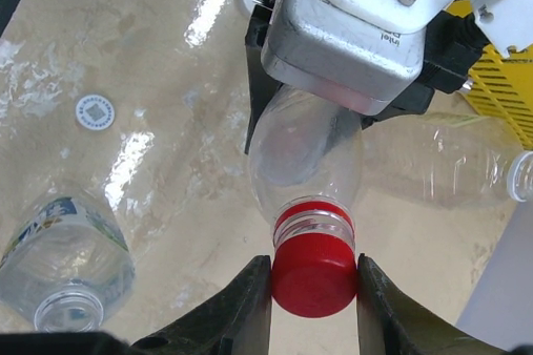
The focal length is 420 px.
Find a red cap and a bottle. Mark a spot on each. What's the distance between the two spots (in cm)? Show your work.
Red cap: at (313, 266), depth ≈ 13.6 cm
Bottle: at (306, 148), depth ≈ 18.9 cm
Difference across the image ≈ 4.7 cm
Depth difference = 18.9 - 13.6 = 5.3 cm
Straight-line distance = sqrt(difference across the image^2 + depth difference^2) = sqrt(4.7^2 + 5.3^2) = 7.1 cm
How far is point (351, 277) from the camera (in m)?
0.14
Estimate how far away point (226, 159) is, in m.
0.42
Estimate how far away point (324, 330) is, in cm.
55.3
